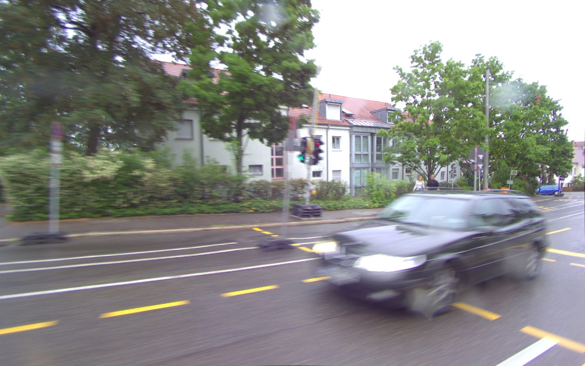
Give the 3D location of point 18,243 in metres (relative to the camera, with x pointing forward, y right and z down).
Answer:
(6.63, -6.10, 1.24)

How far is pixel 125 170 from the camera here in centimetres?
957

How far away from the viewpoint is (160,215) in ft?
33.9

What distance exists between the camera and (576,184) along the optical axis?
51841mm

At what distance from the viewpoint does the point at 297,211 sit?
11.3m

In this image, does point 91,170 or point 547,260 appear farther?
point 91,170

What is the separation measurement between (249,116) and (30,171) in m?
6.97

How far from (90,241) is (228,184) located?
4.93m

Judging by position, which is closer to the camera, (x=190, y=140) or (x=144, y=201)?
(x=144, y=201)

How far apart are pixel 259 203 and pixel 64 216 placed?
20.8ft

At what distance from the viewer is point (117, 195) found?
31.5 feet

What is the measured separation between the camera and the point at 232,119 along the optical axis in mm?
12301

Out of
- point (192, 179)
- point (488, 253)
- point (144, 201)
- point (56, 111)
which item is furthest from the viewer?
point (56, 111)

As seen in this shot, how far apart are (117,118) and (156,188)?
2.43 metres

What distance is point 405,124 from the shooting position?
73.5ft

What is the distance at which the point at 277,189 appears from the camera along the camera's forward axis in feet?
42.8

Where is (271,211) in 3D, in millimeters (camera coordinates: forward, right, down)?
(12416, -980, 1030)

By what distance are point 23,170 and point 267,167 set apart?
13640mm

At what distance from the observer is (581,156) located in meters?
62.8

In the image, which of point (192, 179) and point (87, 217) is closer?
point (87, 217)

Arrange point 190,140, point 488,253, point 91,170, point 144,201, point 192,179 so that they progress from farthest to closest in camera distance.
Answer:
1. point 190,140
2. point 192,179
3. point 144,201
4. point 91,170
5. point 488,253

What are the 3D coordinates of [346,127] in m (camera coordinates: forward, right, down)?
(25.04, 4.33, -4.62)

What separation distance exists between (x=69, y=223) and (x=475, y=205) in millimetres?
10473
